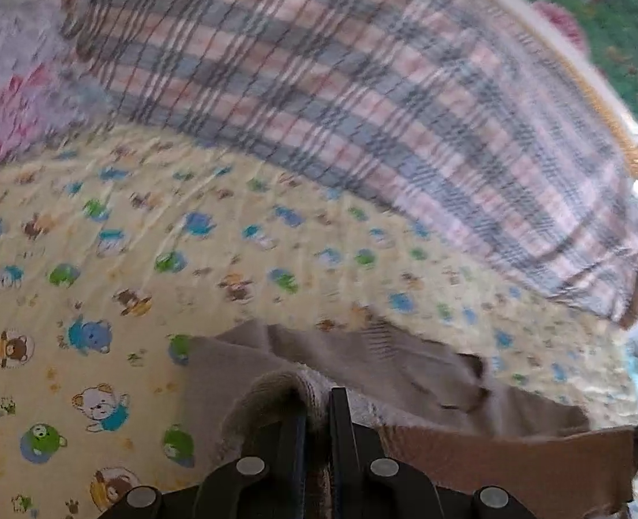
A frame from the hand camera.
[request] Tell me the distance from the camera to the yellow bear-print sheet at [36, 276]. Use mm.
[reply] About 214 millimetres
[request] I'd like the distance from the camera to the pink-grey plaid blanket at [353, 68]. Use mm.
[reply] About 426 millimetres
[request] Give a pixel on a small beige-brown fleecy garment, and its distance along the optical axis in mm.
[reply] [417, 380], 312 millimetres
